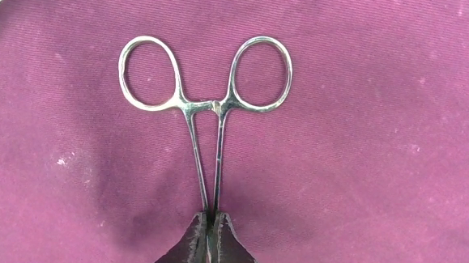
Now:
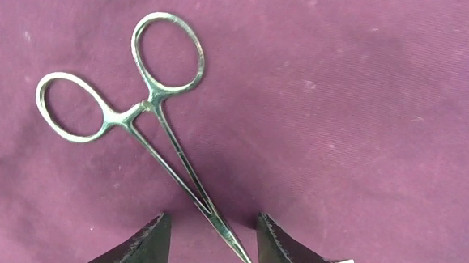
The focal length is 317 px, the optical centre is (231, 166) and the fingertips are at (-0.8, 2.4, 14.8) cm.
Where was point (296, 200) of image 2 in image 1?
[393, 248]
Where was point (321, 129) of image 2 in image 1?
[423, 185]
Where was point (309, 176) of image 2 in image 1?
[407, 226]
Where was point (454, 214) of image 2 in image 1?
out of view
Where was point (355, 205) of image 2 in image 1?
[448, 252]
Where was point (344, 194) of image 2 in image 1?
[439, 243]
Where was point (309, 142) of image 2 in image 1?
[410, 197]
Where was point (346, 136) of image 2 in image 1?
[445, 191]
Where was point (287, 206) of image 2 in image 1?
[384, 254]
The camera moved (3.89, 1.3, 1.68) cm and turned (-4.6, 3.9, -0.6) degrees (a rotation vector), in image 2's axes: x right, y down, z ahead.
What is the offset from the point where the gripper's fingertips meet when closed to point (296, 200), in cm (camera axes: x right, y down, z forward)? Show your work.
Match in image 1: (393, 248)
Lens distortion: small
Without the rotation = (393, 248) rotated by (4.6, -3.9, 0.6) degrees = (364, 221)
Disparity in x = 364 − 296 = 68 px
Pixels from centre = 364 − 231 = 133 px
Depth = (focal length × move right − pixels from centre × move ahead) ÷ disparity = (317 × 3.89 − 133 × 1.68) ÷ 68 = (1233.13 − 223.44) ÷ 68 = 1009.69 ÷ 68 = 14.8 cm
Right of the camera = (x − centre x) × depth ÷ focal length = (296 − 231) × 14.8 ÷ 317 = 3.0 cm
Down from the camera = (y − centre y) × depth ÷ focal length = (200 − 166) × 14.8 ÷ 317 = 1.6 cm
Offset = (right, down, depth) − fingertips = (3.0, 1.6, 14.8) − (-0.8, 2.4, 14.8) = (3.8, -0.8, 0.0) cm
Between the fingers? maybe
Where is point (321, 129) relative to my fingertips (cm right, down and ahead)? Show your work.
Match in image 1: (423, 185)
Lens distortion: small
Without the rotation = (423, 185) rotated by (4.6, -3.9, 0.6) degrees = (394, 161)
Disparity in x = 394 − 321 = 73 px
Pixels from centre = 394 − 231 = 163 px
Depth = (focal length × move right − pixels from centre × move ahead) ÷ disparity = (317 × 3.89 − 163 × 1.68) ÷ 73 = (1233.13 − 273.84) ÷ 73 = 959.29 ÷ 73 = 13.1 cm
Right of the camera = (x − centre x) × depth ÷ focal length = (321 − 231) × 13.1 ÷ 317 = 3.7 cm
Down from the camera = (y − centre y) × depth ÷ focal length = (129 − 166) × 13.1 ÷ 317 = -1.5 cm
Offset = (right, down, depth) − fingertips = (3.7, -1.5, 13.1) − (-0.8, 2.4, 14.8) = (4.5, -3.9, -1.7) cm
Between the fingers? no
